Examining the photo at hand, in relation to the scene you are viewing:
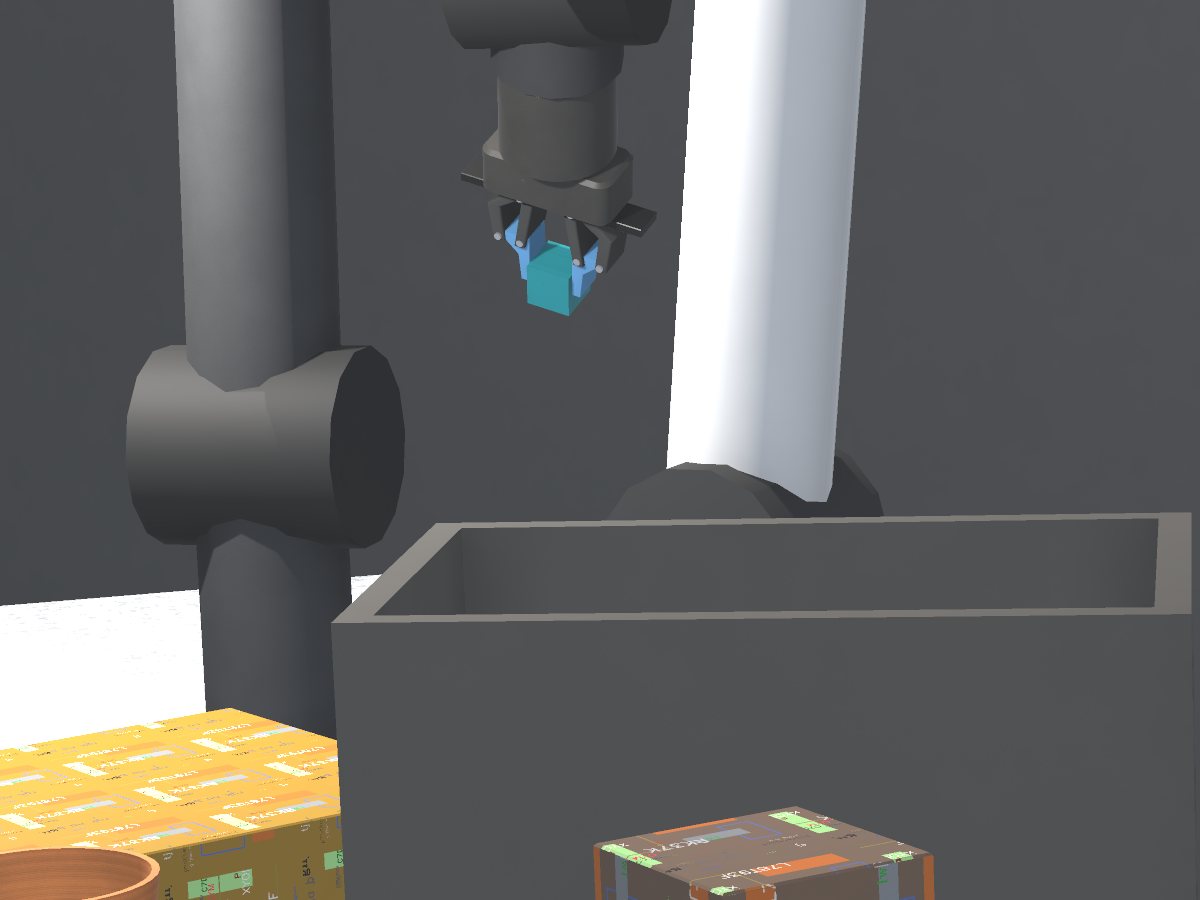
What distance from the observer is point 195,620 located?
2.569 metres

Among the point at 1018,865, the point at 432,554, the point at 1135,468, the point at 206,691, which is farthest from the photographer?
the point at 1135,468

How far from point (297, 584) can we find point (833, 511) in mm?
268

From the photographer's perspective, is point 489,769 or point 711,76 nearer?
point 489,769

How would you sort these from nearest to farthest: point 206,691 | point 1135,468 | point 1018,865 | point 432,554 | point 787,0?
point 1018,865
point 432,554
point 787,0
point 206,691
point 1135,468

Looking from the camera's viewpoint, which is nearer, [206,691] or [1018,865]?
[1018,865]

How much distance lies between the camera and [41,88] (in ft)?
17.683

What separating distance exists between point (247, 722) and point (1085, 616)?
59.9cm

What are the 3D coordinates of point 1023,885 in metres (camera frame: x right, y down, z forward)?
(0.147, 0.151, 1.380)

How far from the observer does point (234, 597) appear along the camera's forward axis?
77.53 inches

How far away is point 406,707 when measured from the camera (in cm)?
140.2

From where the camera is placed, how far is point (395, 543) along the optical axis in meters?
5.144

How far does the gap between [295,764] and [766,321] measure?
0.320 meters

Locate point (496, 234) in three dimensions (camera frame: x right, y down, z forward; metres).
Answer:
(-0.062, -0.129, 2.389)

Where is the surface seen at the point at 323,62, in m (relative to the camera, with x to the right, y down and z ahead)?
(-0.136, -0.191, 1.957)

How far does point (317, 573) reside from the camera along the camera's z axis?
1.972 metres

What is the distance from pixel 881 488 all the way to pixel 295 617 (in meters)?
2.769

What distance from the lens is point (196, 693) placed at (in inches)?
92.43

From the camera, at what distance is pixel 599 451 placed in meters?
4.930

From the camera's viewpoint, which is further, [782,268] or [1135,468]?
[1135,468]

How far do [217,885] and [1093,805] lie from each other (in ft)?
1.411

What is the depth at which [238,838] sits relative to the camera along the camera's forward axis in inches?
64.85

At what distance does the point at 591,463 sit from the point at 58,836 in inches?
129.70
